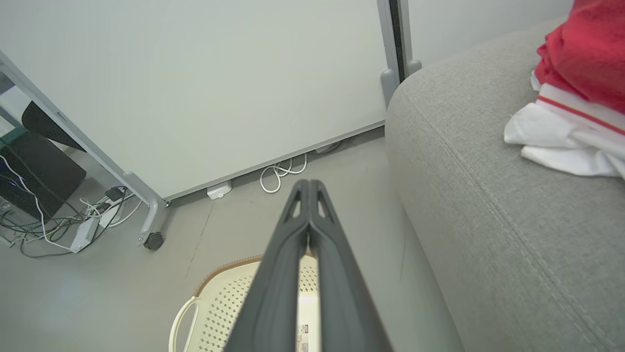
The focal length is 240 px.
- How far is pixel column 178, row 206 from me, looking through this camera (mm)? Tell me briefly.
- Looking through the camera, pixel column 178, row 206 is about 1013 mm away.
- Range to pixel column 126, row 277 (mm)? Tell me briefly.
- From the viewpoint of this photo, pixel column 126, row 277 is 811 mm away.
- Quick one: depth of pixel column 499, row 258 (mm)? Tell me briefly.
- From the viewpoint of this photo, pixel column 499, row 258 is 192 mm away.
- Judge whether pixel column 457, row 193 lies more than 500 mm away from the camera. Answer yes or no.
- no
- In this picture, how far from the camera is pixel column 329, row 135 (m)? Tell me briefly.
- Looking through the camera, pixel column 329, row 135 is about 0.824 m away.
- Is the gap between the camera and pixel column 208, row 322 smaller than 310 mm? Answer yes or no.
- no
